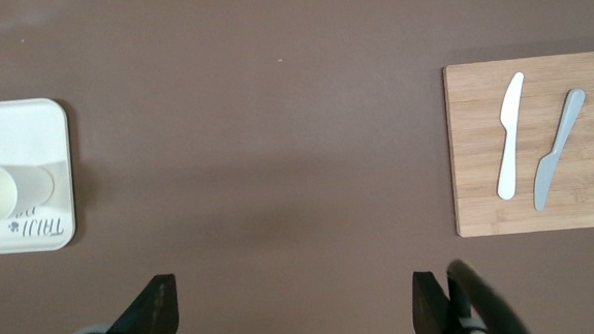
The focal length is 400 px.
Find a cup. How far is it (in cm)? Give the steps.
Pixel: (0, 192)
Endpoints: (20, 167), (20, 212)
Size in pixels = 212 - 167 = 45 px
Physical size ≈ 6.1 cm
Depth = focal length · physical size / size in pixels = 400 · 6.1 / 45 = 54.2 cm
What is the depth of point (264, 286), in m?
0.574
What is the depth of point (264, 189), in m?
0.573
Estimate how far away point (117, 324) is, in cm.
11.6
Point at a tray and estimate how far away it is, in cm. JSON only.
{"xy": [30, 127], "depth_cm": 58.3}
